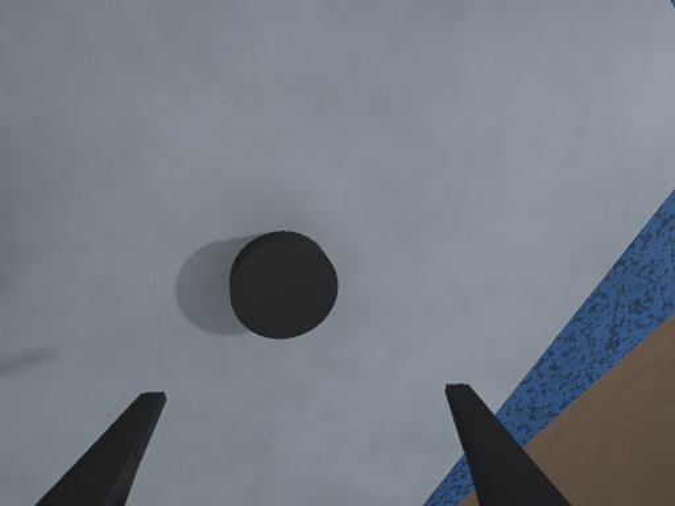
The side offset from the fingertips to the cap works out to 0.6 in left.
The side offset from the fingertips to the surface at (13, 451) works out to 6.1 in left.
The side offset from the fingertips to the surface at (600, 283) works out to 7.9 in right.
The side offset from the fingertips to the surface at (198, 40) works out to 1.7 in left.
